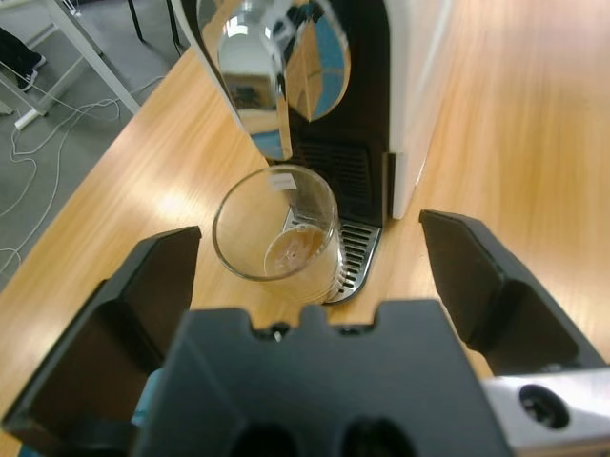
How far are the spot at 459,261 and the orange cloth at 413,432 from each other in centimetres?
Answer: I don't see the orange cloth anywhere in the frame.
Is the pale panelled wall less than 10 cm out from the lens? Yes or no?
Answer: I don't see a pale panelled wall.
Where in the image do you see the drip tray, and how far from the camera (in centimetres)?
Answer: 354,254, 22 cm
